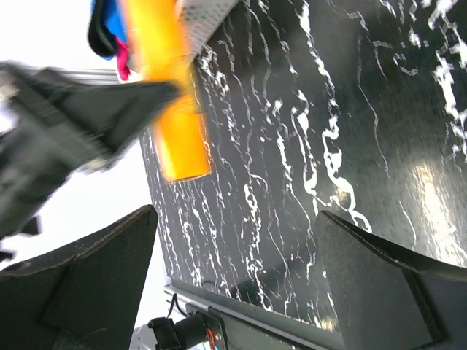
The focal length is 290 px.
Query: Give the straight-line distance between the held box seen at 171,109 and the tool tip.
Result: around 0.134 m
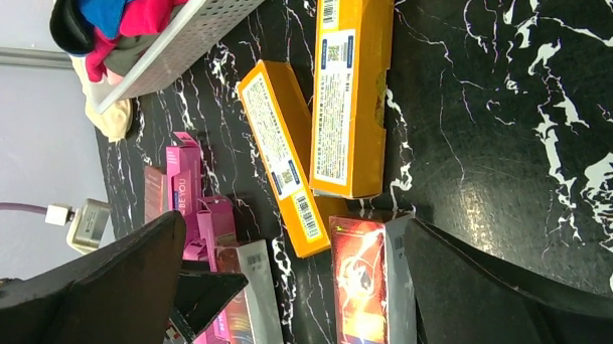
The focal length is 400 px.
Query: Give the straight-line distance between the orange boxes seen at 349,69 and the tool tip.
Result: around 0.186 m
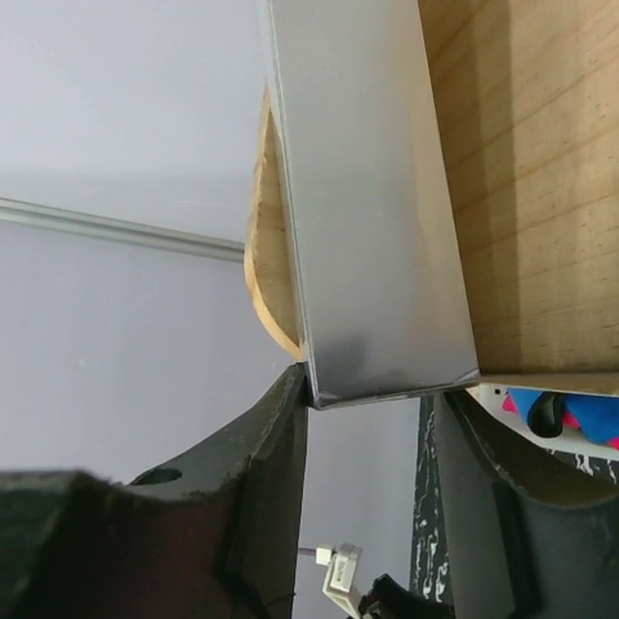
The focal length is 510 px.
Query: Give the straight-line distance between the silver-grey toothpaste box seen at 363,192 and the tool tip.
Result: around 0.058 m
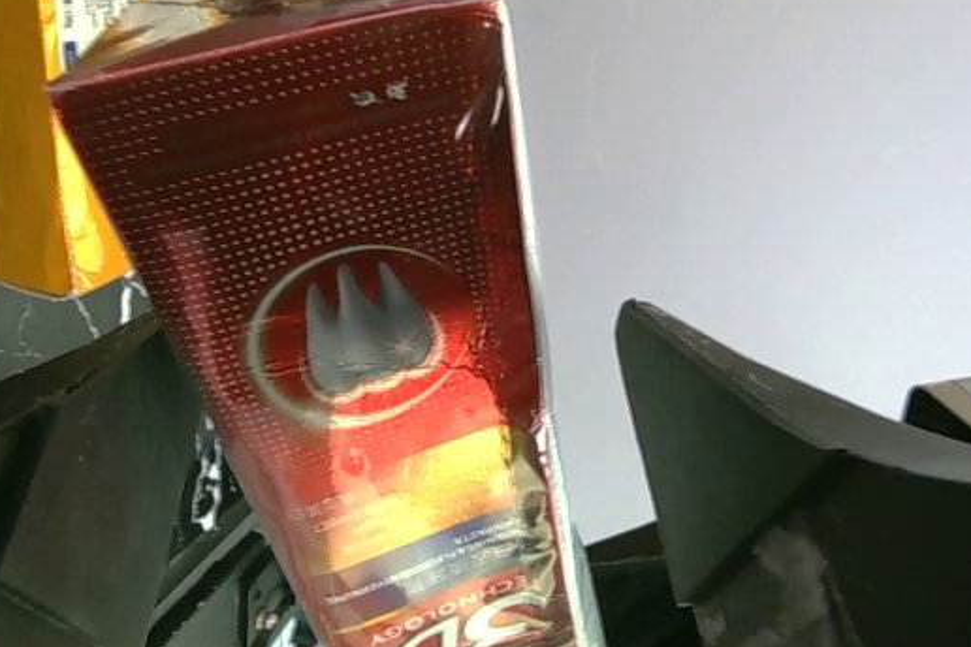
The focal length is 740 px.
Query: Give the straight-line distance between the red box seen at 369,328 and the tool tip.
Result: around 0.044 m
